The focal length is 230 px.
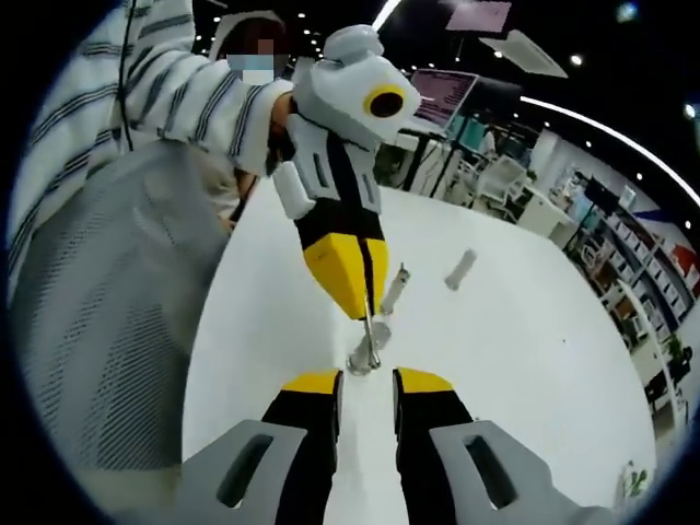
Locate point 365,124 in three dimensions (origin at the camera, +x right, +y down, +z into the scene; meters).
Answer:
(0.003, -0.098, 0.136)

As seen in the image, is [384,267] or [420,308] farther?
[420,308]

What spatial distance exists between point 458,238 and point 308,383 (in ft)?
1.54

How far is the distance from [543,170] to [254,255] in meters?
6.22

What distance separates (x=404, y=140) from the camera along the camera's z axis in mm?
1806

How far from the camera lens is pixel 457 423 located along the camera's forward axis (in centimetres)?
6.0

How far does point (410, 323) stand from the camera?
27.0 cm

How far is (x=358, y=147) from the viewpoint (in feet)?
0.54

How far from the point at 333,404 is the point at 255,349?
15.3 cm

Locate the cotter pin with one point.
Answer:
(369, 337)

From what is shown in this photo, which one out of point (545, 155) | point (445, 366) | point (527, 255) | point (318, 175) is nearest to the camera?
point (318, 175)

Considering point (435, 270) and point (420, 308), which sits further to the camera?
point (435, 270)

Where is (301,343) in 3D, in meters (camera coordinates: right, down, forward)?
(-0.058, 0.074, 0.214)

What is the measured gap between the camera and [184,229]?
21.4 centimetres

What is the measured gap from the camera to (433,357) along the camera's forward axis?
23.9cm

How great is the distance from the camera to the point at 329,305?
25.9 centimetres

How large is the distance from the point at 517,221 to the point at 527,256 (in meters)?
3.02

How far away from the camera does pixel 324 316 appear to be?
0.806 feet
